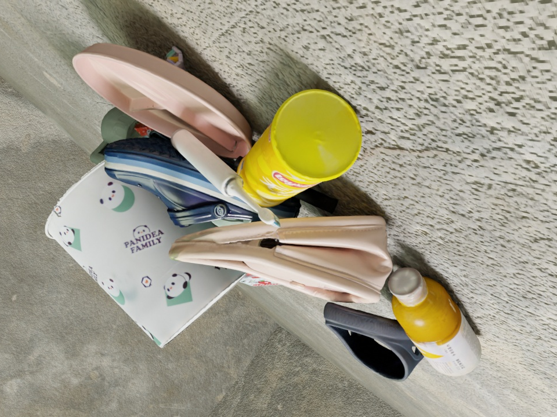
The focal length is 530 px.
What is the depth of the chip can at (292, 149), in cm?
50.6
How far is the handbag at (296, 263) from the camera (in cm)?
61.1
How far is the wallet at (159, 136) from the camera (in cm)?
80.2
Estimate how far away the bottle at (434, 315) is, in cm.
62.9
